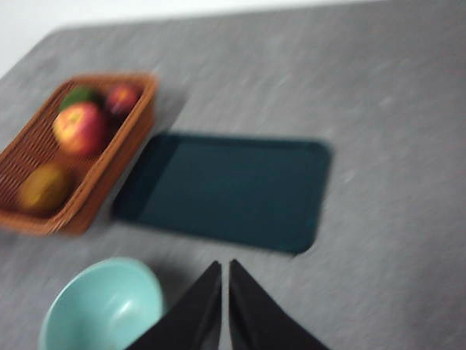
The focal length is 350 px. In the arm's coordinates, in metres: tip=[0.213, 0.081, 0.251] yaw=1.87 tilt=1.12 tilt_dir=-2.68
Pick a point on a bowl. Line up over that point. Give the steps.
Bowl: at (111, 302)
Going straight down, the gripper lands: below the picture
Error right in the picture ≈ -0.195 m
Error up in the picture ≈ 0.101 m
Picture right, in the arm's axes = (cos(yaw), sin(yaw)) = (cos(1.87), sin(1.87)) = (-0.295, 0.956)
Picture up, in the arm's axes = (-sin(yaw), cos(yaw)) = (-0.956, -0.295)
Move = error right * picture right + error up * picture up = -0.195 * (-0.295, 0.956) + 0.101 * (-0.956, -0.295) = (-0.039, -0.216) m
Target = tip + move = (0.213, 0.081) + (-0.039, -0.216) = (0.174, -0.135) m
Length of the move = sqrt((-0.039)^2 + (-0.216)^2) = 0.219 m
Lined up before moving (within 0.02 m)? 0.219 >= 0.02, so no
